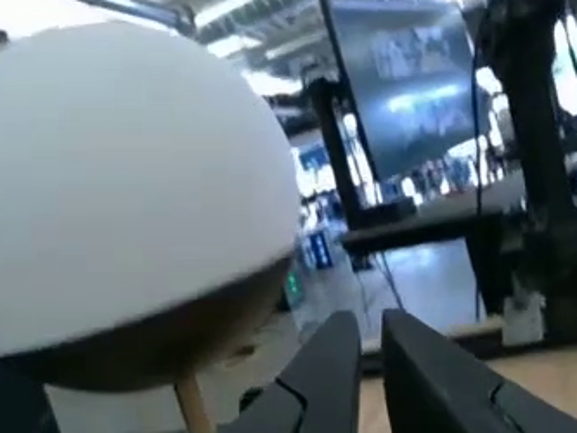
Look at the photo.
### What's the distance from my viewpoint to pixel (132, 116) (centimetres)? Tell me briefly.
Somewhere near 25.1 cm.

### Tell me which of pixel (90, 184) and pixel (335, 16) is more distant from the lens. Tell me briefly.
Pixel (335, 16) is more distant.

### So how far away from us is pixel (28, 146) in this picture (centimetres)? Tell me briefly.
About 24.4 cm from the camera.

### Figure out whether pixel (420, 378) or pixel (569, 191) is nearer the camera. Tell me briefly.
Going with pixel (420, 378).

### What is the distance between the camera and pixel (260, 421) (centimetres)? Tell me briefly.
6.3 cm.

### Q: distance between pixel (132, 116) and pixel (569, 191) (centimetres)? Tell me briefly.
It comes to 56.0 cm.

